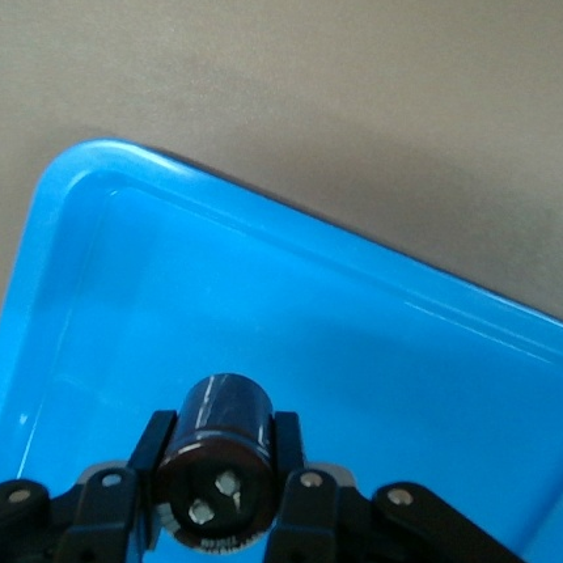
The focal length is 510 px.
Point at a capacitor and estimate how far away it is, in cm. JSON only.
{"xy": [224, 445], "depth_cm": 13.0}
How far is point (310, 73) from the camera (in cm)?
23.3
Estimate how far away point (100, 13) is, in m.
0.232
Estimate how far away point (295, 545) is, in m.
0.088
